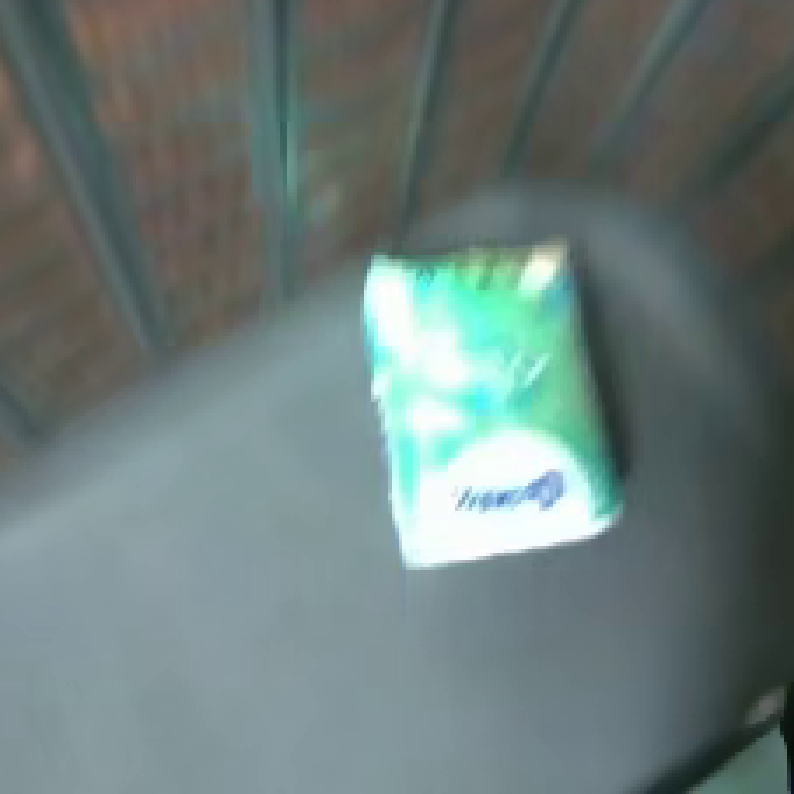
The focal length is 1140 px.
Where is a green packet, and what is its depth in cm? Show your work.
Pixel: (484, 390)
Endpoints: (464, 254), (513, 550)
Size in the image = sqrt((513 - 464)^2 + (550 - 254)^2) = 300 px
True size ≈ 7.8 cm
Depth = focal length * true size / size in the image = 1140 * 7.8 / 300 = 29.6 cm
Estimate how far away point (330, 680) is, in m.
0.287
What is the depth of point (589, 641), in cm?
29.6
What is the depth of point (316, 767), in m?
0.282
